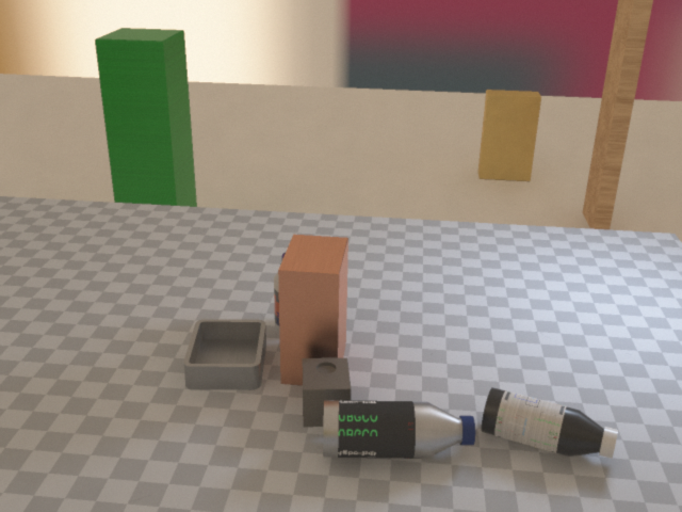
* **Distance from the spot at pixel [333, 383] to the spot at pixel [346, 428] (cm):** 7.4
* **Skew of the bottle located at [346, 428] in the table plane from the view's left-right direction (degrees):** 0
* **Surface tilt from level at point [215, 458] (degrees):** 0
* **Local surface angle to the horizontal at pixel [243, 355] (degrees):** 0
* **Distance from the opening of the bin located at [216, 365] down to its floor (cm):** 2.7
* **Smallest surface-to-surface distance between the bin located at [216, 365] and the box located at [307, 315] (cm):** 2.3
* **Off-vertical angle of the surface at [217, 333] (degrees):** 0
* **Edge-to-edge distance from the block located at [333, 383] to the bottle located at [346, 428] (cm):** 1.0
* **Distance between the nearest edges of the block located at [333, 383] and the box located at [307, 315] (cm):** 0.9
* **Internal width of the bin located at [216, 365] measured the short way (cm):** 7.8
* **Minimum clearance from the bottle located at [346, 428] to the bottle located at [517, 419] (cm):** 1.3
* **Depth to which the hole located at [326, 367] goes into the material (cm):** 0.5
